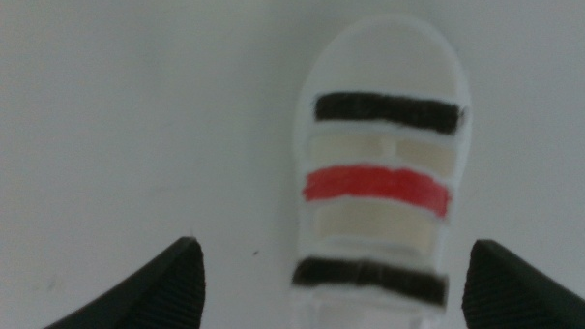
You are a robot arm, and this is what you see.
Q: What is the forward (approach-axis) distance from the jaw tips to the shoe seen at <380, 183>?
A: 1.2 cm ahead.
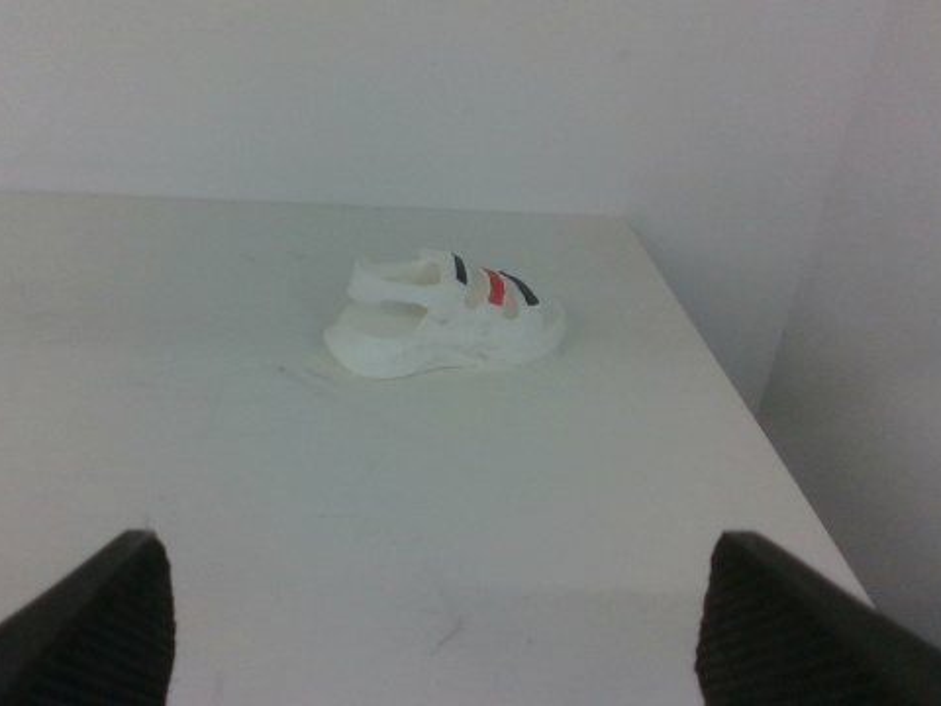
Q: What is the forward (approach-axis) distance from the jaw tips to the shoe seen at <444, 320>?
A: 32.9 cm ahead.
